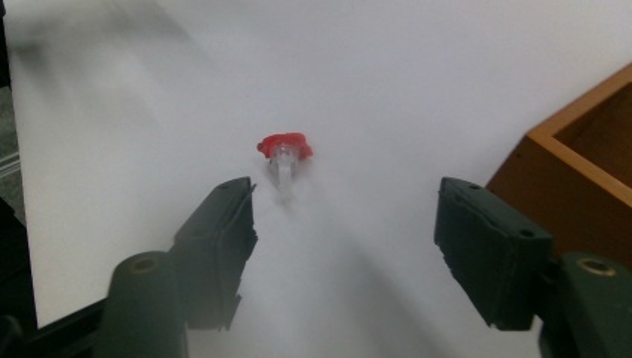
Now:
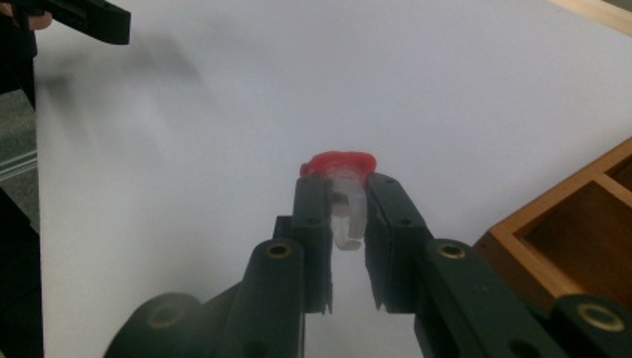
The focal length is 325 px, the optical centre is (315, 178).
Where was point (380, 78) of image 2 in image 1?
[380, 24]
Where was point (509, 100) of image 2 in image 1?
[516, 37]
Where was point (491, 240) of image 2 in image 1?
[529, 145]
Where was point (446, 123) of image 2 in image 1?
[453, 62]
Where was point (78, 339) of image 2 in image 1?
[73, 298]
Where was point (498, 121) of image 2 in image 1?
[508, 57]
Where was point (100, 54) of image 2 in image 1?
[77, 19]
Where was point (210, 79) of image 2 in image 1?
[199, 36]
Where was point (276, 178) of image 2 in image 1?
[279, 125]
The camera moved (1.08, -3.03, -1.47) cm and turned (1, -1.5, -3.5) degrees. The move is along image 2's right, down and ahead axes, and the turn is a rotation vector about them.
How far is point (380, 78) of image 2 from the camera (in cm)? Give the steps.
Match in image 1: (380, 24)
Lens distortion: small
With the camera's turn undone = (380, 24) rotated by (-1, 1.5, 3.5) degrees = (397, 34)
Disparity in y = 34 − 78 = -44 px
Pixels from centre = 34 − 178 = -144 px
Depth = (focal length × move down − pixels from centre × move ahead) ÷ disparity = (325 × (-3.03) − (-144) × (-1.47)) ÷ (-44) = (-984.75 − 211.68) ÷ (-44) = -1196.43 ÷ (-44) = 27.2 cm
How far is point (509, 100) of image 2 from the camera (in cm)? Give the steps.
Match in image 1: (516, 37)
Lens distortion: small
With the camera's turn undone = (516, 37) rotated by (-1, 1.5, 3.5) degrees = (535, 54)
Disparity in y = 54 − 100 = -46 px
Pixels from centre = 54 − 178 = -124 px
Depth = (focal length × move down − pixels from centre × move ahead) ÷ disparity = (325 × (-3.03) − (-124) × (-1.47)) ÷ (-46) = (-984.75 − 182.28) ÷ (-46) = -1167.03 ÷ (-46) = 25.4 cm
